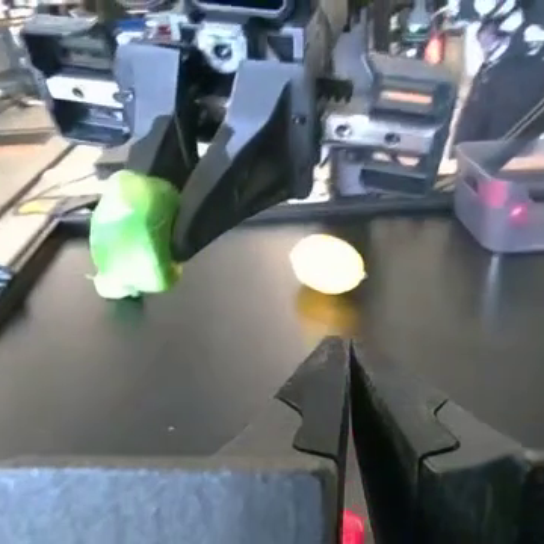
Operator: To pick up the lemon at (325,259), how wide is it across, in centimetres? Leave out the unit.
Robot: 6.5
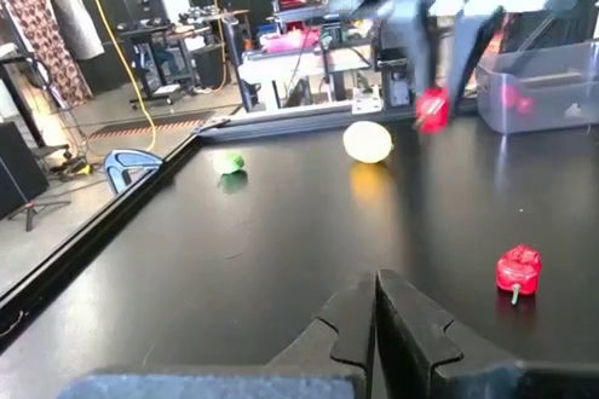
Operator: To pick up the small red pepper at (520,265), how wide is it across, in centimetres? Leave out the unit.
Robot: 3.3
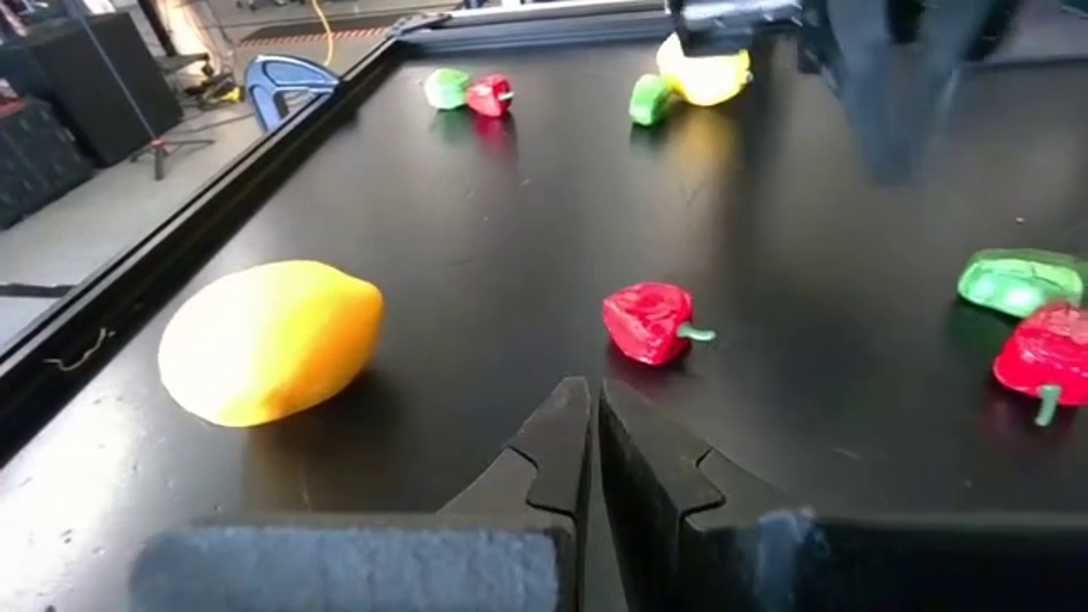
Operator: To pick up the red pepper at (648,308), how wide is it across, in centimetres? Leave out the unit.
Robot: 3.3
